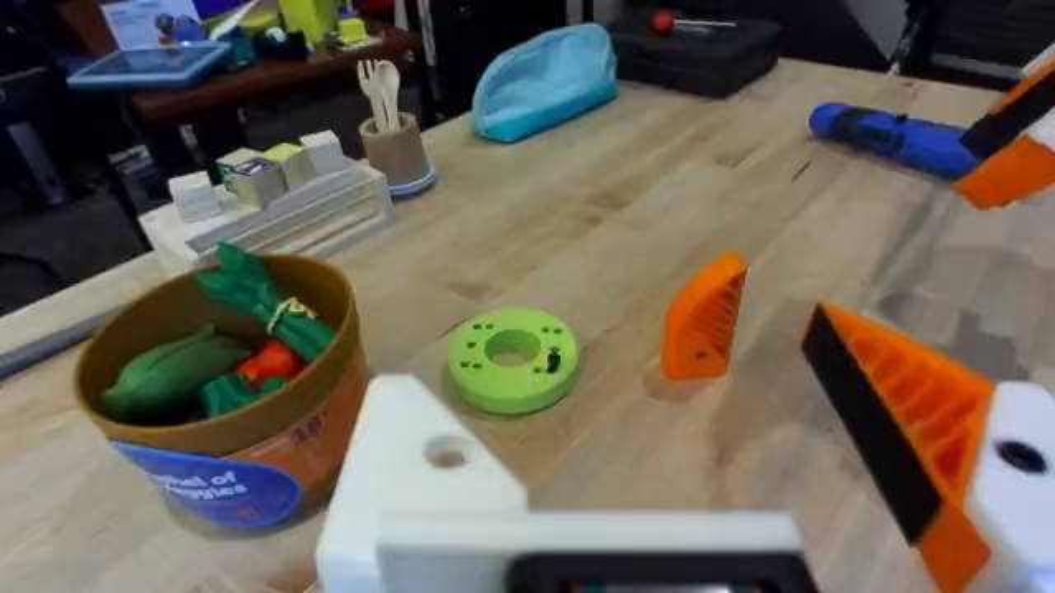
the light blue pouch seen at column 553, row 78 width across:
9.8 centimeters
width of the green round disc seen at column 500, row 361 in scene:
8.6 centimeters
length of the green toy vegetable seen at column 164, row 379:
7.7 centimeters
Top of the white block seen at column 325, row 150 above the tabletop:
8.0 centimeters
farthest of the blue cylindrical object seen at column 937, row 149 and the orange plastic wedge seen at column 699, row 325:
The blue cylindrical object
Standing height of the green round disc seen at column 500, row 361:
2.2 centimeters
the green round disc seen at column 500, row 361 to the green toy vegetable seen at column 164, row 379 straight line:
20.1 centimeters
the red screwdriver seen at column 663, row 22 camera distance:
82.4 centimeters
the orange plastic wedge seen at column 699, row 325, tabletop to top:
8.4 centimeters
